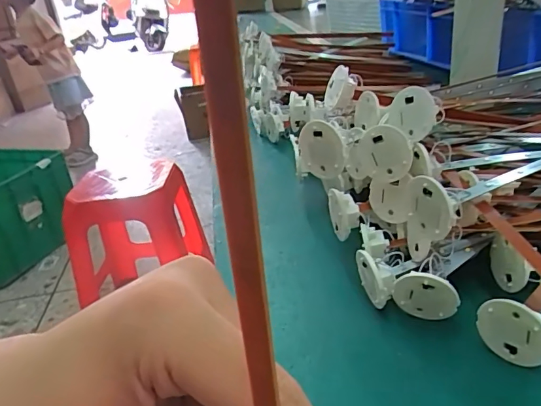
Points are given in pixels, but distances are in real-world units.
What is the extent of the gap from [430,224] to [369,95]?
14.6 cm

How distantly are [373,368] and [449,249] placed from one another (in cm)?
9.6

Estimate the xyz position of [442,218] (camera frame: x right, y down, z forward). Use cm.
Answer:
(9.7, 0.9, 25.8)

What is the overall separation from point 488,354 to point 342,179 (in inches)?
7.28

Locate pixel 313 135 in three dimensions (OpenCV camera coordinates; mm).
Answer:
(28, -44, 303)

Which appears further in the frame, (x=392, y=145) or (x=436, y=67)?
(x=436, y=67)

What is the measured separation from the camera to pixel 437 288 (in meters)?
0.265

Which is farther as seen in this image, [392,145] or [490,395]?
[392,145]

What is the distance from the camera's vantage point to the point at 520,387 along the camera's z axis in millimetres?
232

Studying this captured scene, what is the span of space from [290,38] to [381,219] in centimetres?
69.8

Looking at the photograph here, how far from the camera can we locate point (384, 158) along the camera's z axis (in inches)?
12.37

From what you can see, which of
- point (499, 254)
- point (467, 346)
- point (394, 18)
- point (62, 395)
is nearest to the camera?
point (62, 395)

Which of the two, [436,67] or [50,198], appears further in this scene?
[50,198]

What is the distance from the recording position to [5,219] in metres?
1.902

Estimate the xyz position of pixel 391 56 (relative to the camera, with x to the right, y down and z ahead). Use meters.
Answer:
(0.250, -0.301, 0.947)

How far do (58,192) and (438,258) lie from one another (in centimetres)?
209.0

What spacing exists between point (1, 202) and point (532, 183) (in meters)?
1.980

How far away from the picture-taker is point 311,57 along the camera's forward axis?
2.795ft

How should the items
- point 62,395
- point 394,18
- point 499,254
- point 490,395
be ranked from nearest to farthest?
point 62,395, point 490,395, point 499,254, point 394,18

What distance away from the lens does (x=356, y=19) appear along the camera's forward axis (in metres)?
1.643

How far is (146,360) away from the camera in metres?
0.122

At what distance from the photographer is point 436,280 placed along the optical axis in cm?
26.3

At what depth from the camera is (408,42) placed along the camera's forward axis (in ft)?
3.083
